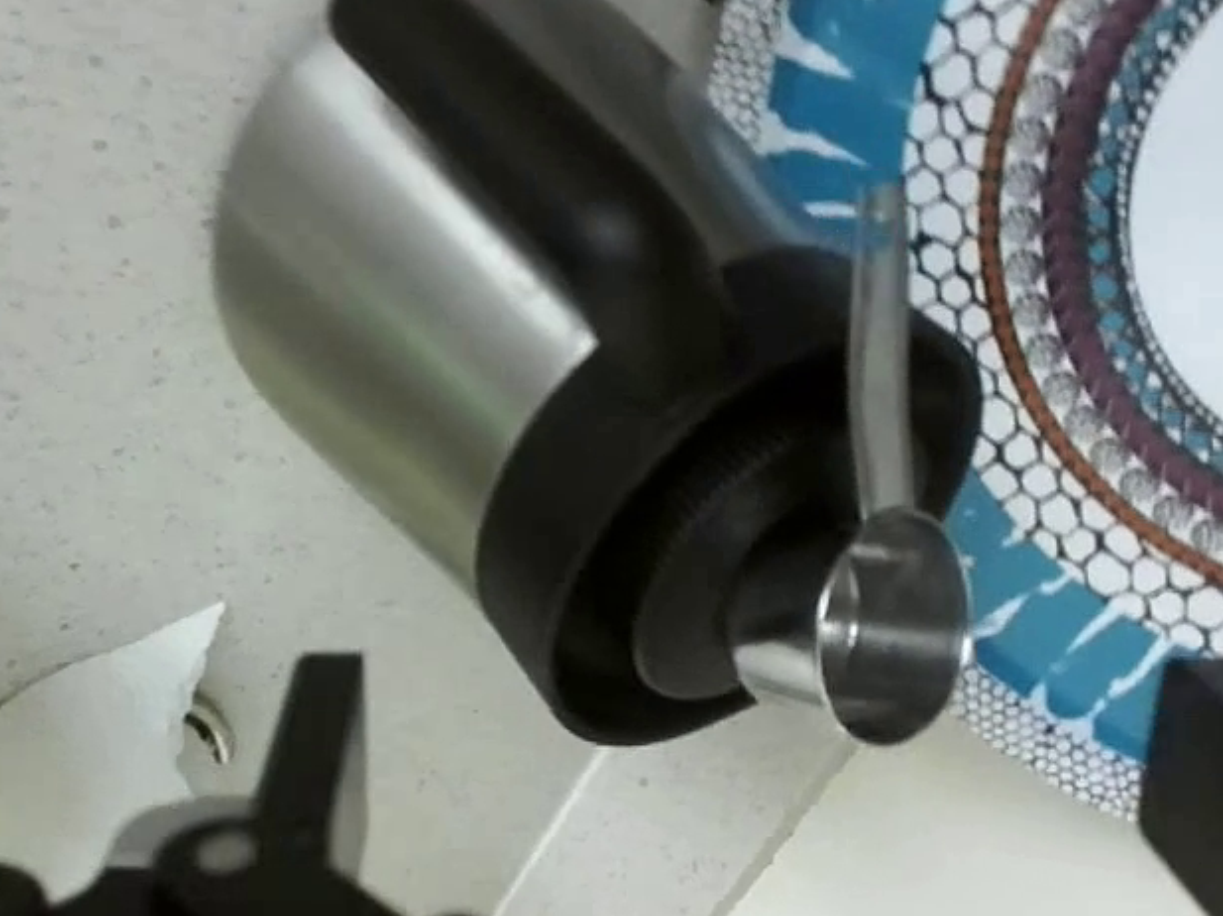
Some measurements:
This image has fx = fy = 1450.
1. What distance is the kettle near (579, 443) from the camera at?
31.2 cm
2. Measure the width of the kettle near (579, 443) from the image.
12.8 cm
